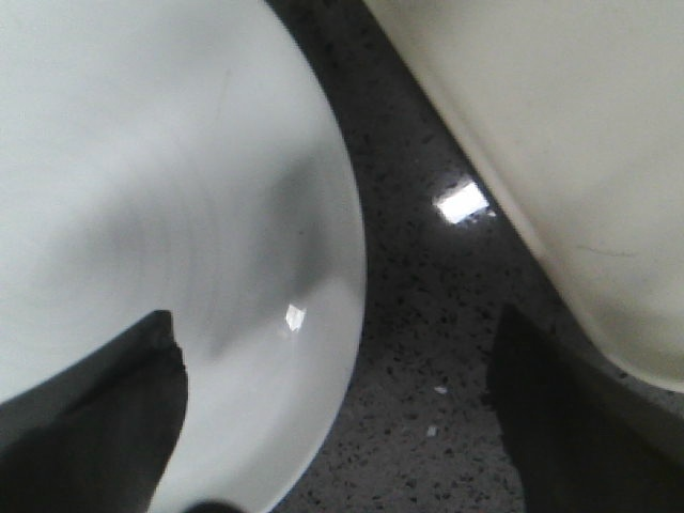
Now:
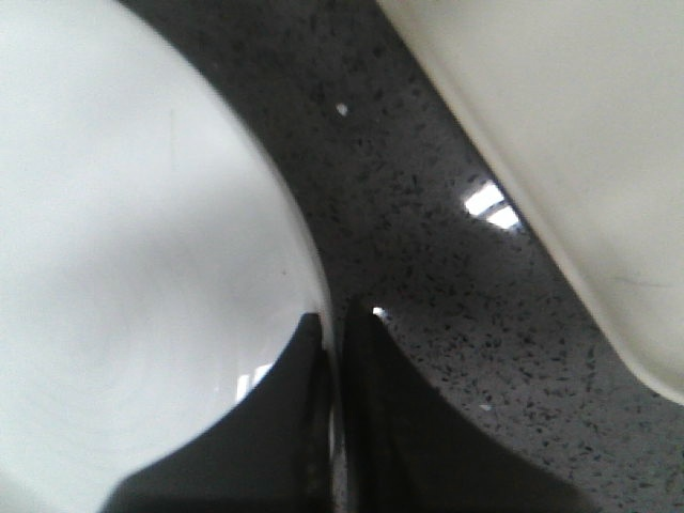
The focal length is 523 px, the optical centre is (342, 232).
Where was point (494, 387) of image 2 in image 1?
[450, 367]
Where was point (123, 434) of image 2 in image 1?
hidden
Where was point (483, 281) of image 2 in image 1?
[439, 251]
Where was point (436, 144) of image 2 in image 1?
[389, 99]
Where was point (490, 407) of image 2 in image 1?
[445, 390]
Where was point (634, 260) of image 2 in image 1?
[598, 227]
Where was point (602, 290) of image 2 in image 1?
[564, 258]
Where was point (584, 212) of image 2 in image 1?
[545, 174]
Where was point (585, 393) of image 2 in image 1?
hidden
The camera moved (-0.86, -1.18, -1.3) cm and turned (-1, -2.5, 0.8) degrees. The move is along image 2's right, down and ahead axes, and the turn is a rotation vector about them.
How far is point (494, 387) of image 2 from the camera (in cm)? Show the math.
Same point in image 1: (450, 367)
Lens distortion: small
With the camera's turn undone = (450, 367) rotated by (1, 2.5, -0.8) degrees = (475, 357)
Parallax in y = 357 - 387 = -30 px
Pixels from centre = 357 - 232 = 125 px
Depth = (focal length × move down - pixels from centre × move ahead) / parallax = (523 × (-1.18) - 125 × (-1.3)) / (-30) = (-617.14 - (-162.5)) / (-30) = -454.64 / (-30) = 15.2 cm
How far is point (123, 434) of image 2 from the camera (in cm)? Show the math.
Same point in image 1: hidden, so can't triangulate
Depth ≈ 16.3 cm
